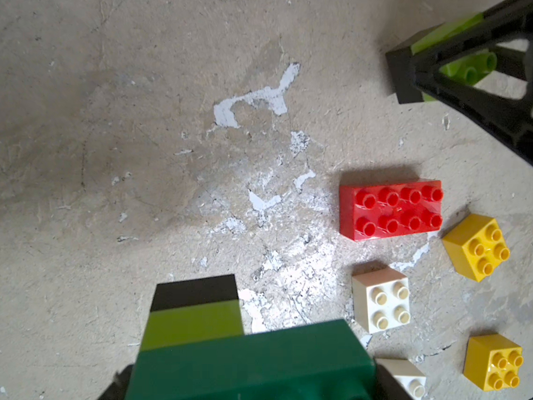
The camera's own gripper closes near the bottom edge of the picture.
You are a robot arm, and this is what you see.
> In the wrist view, how should the gripper be shifted to sit in line with the black brick located at (194, 293), in mm?
24 to the left / 6 up
> What's the left-right and up-down distance between where the gripper is pointing and the lime brick located at (192, 331), in mm?
20 to the left / 11 up
> Find the gripper displacement, left-right and up-down in the camera view, that aligns it with the dark green lego brick located at (246, 367). In mm, please.
3 to the left / 16 up
